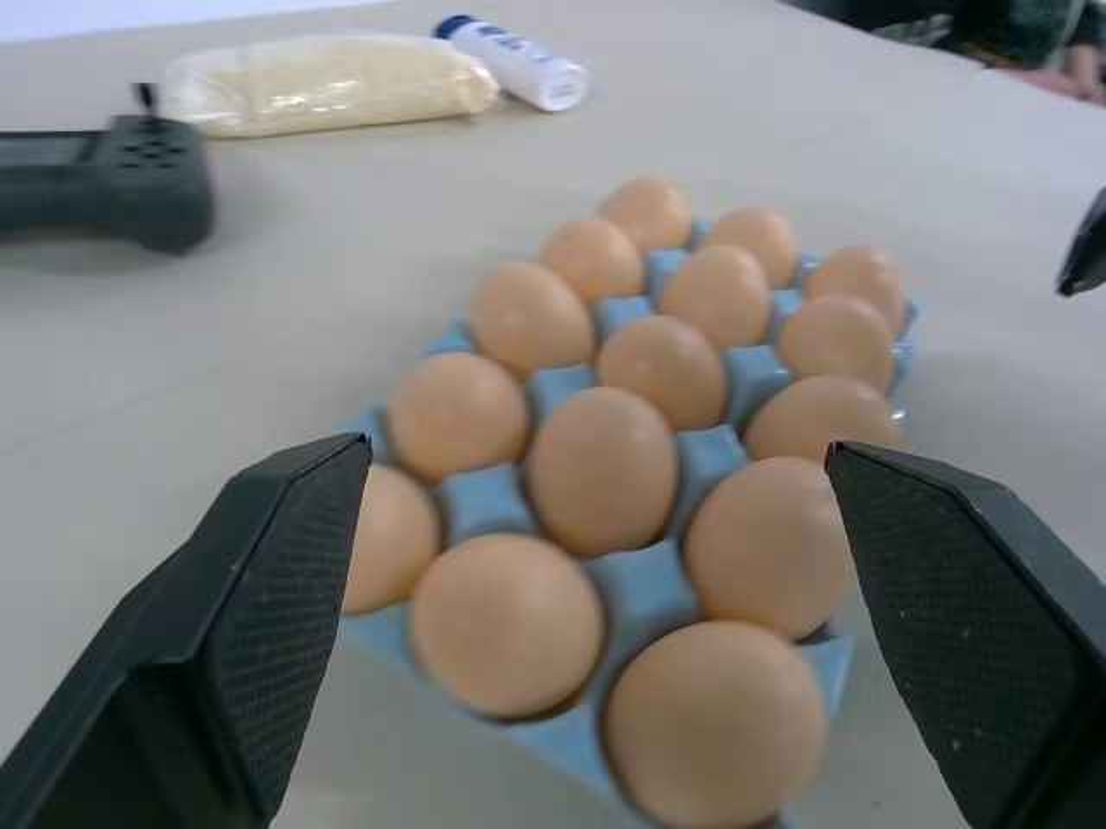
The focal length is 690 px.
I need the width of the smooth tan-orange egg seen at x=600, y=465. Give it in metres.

approximately 0.039 m

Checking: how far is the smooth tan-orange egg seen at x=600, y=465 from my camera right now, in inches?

approximately 7.0 in

